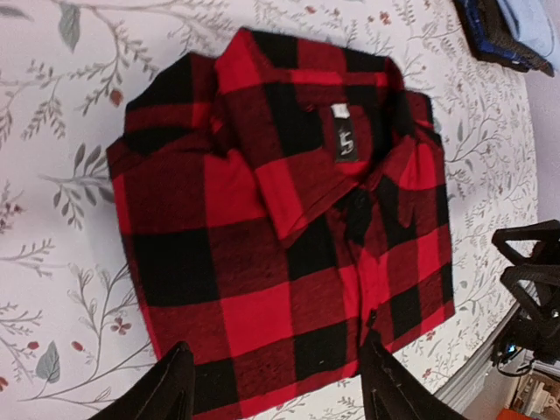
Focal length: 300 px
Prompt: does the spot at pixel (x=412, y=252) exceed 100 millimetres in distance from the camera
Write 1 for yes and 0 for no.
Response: 1

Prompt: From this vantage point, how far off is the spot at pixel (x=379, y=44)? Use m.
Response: 0.238

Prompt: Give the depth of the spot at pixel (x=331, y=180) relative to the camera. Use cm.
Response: 16.5

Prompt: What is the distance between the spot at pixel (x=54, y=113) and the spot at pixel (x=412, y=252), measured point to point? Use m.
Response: 0.264

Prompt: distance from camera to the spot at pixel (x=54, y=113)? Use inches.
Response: 5.2

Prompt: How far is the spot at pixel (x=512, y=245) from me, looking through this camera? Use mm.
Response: 414

